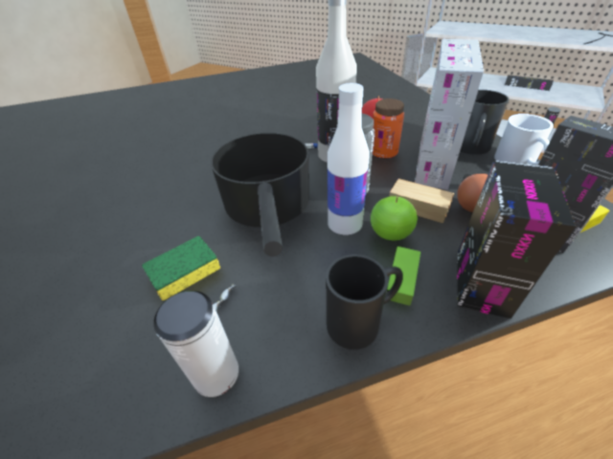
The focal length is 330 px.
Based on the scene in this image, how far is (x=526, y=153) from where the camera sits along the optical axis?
642 millimetres

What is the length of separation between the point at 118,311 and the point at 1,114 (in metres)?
0.996

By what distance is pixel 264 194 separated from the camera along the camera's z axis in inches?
18.63

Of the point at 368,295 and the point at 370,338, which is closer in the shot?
the point at 370,338

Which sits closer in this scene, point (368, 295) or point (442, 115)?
point (368, 295)

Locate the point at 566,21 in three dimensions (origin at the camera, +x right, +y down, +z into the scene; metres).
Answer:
(1.572, -1.260, 1.981)

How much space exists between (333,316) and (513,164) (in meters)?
0.279

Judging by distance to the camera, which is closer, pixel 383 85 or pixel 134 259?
pixel 134 259

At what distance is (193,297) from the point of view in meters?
0.307

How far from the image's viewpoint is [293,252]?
526 millimetres

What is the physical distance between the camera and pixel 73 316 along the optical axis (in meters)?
0.458

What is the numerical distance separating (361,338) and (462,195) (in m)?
0.320

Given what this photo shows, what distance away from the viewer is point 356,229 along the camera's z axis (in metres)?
0.550

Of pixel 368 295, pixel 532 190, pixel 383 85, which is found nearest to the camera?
pixel 532 190

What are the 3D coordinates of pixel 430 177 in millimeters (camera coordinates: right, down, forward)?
(235, -99, 620)

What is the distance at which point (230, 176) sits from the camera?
2.108ft

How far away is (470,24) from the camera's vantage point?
1.596 meters

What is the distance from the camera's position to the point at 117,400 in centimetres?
37.2

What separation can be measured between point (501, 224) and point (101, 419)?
0.476 metres

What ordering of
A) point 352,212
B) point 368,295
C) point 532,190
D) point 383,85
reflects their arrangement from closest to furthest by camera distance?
point 532,190 < point 368,295 < point 352,212 < point 383,85

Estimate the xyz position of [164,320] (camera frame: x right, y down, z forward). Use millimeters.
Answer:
(-126, 81, 291)

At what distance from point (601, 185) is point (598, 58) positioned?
2344 millimetres

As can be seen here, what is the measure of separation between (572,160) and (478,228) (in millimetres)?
165
